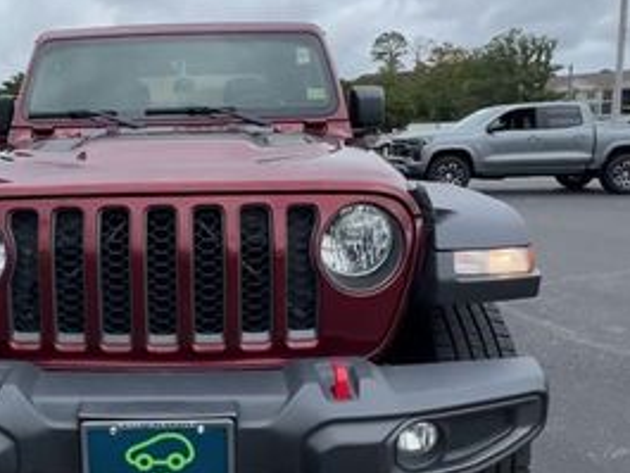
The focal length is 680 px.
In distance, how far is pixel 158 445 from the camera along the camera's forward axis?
5.11ft

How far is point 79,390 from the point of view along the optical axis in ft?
5.21

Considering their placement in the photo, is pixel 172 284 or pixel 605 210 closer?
pixel 172 284

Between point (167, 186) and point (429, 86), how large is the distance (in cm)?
5137

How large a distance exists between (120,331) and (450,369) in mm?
855

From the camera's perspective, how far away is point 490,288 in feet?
6.29

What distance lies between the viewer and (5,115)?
2968 mm

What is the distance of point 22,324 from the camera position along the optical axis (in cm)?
175

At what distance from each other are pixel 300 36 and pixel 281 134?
0.78m

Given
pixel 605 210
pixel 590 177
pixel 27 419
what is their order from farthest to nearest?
pixel 590 177 → pixel 605 210 → pixel 27 419

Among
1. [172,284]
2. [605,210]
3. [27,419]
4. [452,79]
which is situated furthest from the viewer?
[452,79]

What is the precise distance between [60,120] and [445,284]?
5.99ft

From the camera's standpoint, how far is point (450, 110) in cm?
4963

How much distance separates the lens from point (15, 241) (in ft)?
5.55

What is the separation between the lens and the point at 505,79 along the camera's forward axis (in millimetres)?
48494

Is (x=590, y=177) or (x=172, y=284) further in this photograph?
(x=590, y=177)

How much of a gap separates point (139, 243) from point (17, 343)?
1.48 ft

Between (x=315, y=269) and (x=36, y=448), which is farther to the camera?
(x=315, y=269)

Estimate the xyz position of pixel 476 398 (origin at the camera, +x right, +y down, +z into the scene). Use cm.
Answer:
(37, 38, 173)

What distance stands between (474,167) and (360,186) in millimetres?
11186

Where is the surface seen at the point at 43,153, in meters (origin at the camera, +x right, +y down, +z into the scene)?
(-0.93, -0.29, 2.19)

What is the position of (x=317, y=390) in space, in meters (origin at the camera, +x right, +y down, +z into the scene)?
(0.00, 0.37, 1.65)

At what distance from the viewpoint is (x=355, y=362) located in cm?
179
